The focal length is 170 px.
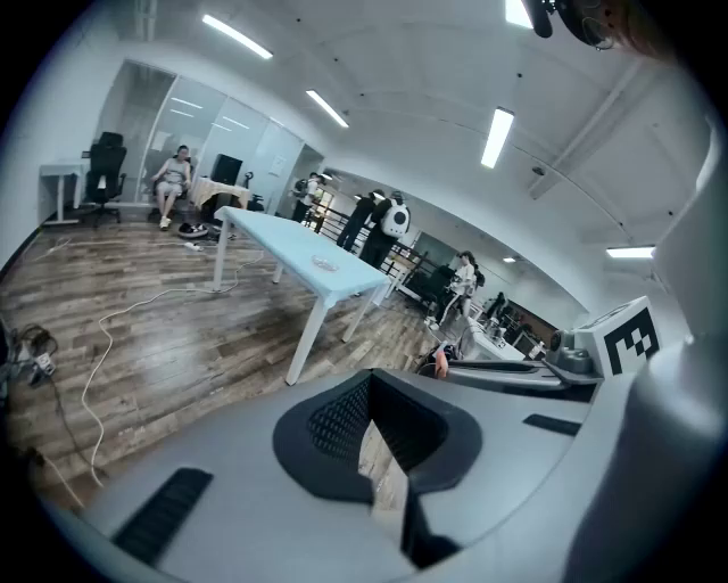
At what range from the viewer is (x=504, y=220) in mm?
2807

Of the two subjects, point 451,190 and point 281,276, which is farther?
point 451,190

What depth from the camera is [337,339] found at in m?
1.55

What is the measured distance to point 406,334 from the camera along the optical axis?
2254mm

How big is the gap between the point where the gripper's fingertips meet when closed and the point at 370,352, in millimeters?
1587

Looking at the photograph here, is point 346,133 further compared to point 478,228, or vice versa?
point 346,133

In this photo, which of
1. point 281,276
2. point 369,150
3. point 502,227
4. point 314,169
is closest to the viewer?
point 281,276

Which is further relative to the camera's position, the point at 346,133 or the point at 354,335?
the point at 346,133

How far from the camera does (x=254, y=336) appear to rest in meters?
1.11

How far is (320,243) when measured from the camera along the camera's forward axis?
131.1 centimetres

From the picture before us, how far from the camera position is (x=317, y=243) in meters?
1.27

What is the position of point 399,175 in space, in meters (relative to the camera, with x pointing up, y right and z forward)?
(2.650, 0.785, 3.496)

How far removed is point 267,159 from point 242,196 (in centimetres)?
132.1

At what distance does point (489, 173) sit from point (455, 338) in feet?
11.16

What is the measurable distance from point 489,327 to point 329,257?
4.476 feet

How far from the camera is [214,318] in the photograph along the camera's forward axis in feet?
3.36

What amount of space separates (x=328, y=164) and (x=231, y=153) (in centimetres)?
266.1

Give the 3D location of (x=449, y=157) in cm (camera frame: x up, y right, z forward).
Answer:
(280.4, 177.0, 287.3)

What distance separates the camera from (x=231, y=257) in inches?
70.96

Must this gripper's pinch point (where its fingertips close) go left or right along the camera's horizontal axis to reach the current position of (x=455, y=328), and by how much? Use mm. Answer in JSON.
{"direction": "right", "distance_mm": 1956}

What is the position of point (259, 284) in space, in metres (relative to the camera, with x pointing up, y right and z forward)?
(0.071, -1.137, 1.678)

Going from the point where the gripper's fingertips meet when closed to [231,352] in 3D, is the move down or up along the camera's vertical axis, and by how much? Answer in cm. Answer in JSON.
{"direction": "down", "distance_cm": 34.3}

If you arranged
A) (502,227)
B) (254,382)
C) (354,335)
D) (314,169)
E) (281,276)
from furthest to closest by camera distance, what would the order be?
(314,169) > (502,227) > (281,276) > (354,335) > (254,382)

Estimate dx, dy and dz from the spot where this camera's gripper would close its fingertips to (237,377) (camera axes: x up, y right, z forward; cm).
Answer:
(-45.2, -75.6, 69.1)

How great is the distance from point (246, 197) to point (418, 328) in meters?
3.67

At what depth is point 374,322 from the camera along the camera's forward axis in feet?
7.03

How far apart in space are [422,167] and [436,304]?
3005 mm
